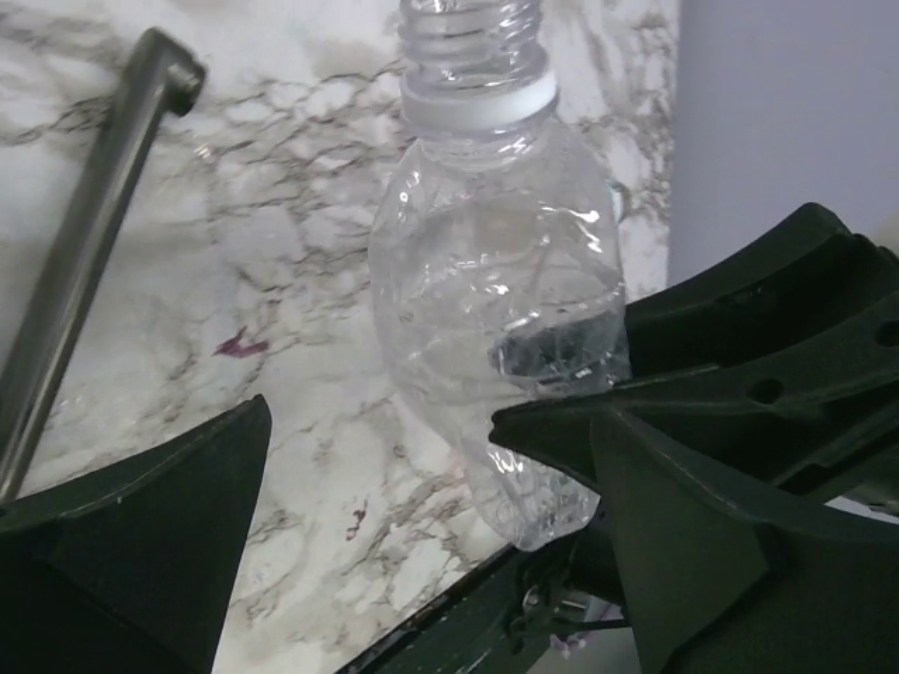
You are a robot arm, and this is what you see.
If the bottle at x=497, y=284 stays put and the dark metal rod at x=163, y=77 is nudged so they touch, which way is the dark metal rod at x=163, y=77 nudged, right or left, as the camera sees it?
right
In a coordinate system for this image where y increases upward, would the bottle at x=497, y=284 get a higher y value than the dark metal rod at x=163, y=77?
no
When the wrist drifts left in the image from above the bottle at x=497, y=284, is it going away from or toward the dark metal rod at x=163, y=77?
toward
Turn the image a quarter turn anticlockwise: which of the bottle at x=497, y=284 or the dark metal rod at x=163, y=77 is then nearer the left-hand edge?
the dark metal rod
